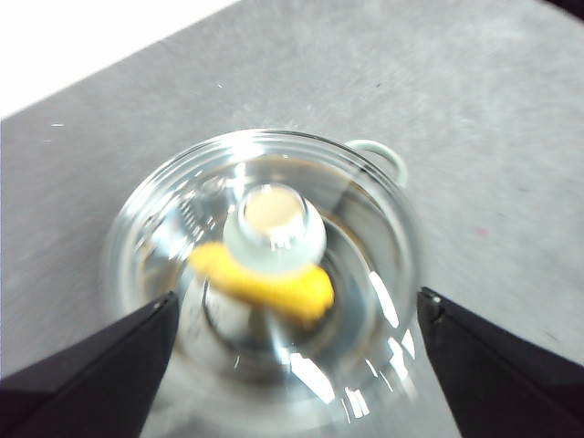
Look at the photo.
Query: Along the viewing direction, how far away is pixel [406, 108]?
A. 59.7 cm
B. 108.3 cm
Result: A
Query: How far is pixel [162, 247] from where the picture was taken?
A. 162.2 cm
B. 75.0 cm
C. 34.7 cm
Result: C
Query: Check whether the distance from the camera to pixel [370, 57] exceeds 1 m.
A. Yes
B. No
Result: B
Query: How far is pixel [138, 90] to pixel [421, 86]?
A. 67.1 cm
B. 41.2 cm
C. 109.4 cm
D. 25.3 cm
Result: B
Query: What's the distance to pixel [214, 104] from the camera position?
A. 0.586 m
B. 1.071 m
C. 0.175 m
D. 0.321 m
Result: A
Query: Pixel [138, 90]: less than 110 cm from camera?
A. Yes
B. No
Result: A
